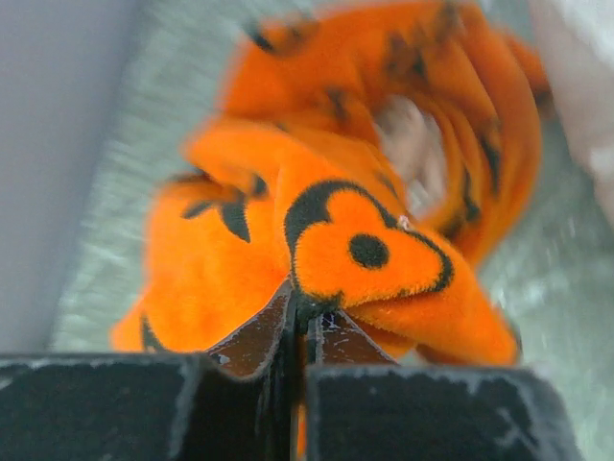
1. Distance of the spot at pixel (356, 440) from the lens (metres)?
approx. 0.030 metres
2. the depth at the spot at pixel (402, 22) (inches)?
approx. 11.0 inches
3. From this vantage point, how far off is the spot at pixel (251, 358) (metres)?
approx. 0.077 metres
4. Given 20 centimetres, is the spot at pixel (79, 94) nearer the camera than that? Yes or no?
no
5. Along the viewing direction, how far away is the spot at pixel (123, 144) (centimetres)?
approx. 38.1 centimetres
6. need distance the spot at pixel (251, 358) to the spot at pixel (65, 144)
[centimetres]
approx. 34.8 centimetres
